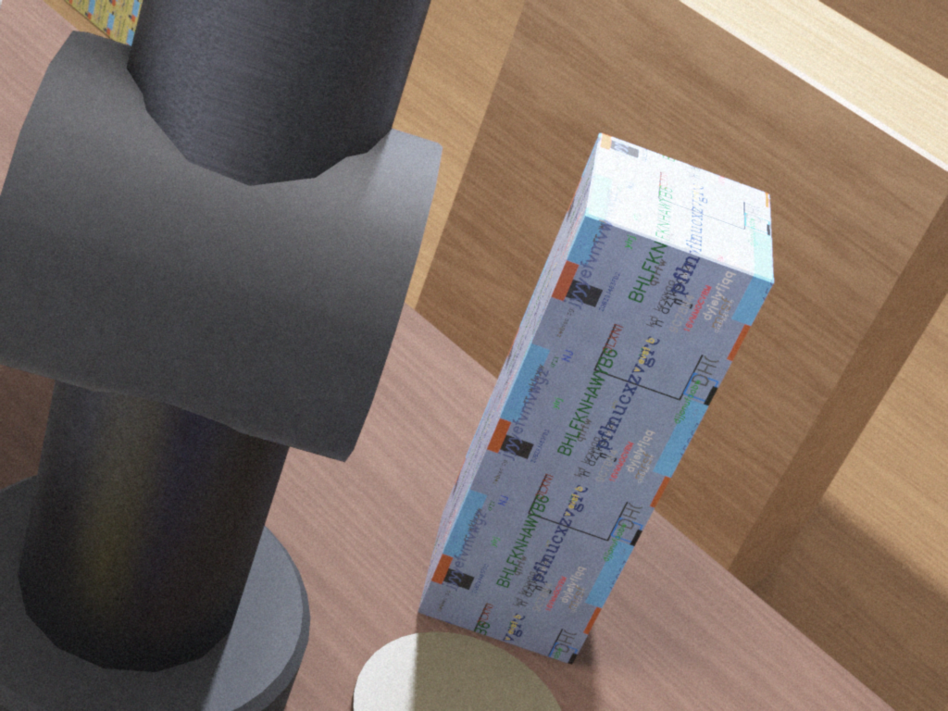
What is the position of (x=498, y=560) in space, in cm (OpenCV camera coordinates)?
(1.0, 8.4, 60.5)

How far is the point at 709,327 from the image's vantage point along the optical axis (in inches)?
20.82

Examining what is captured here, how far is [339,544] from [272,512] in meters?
0.03

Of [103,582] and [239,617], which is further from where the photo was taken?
[239,617]

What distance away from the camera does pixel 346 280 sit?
41.2cm

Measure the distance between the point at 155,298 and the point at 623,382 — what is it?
7.92 inches

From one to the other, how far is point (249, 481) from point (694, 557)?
0.995ft

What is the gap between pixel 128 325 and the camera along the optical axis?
1.352 feet

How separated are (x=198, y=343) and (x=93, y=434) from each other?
0.221 ft

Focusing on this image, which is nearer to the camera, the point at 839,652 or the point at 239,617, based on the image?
the point at 239,617

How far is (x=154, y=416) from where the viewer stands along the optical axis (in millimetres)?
446

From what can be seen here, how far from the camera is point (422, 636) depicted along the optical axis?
24.13 inches

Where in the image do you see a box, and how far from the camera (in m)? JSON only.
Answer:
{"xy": [599, 395], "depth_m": 0.552}

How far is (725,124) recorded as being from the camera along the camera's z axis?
1.65m

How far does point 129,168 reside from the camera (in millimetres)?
404

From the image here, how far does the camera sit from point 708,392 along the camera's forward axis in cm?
54.4

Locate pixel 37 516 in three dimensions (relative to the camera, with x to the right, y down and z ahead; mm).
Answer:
(-149, 55, 503)
